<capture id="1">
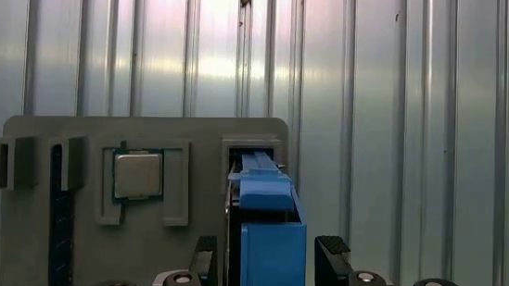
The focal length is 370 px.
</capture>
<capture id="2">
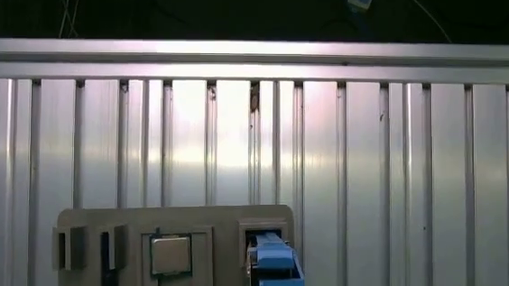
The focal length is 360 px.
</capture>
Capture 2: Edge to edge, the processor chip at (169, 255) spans 3.2 cm.
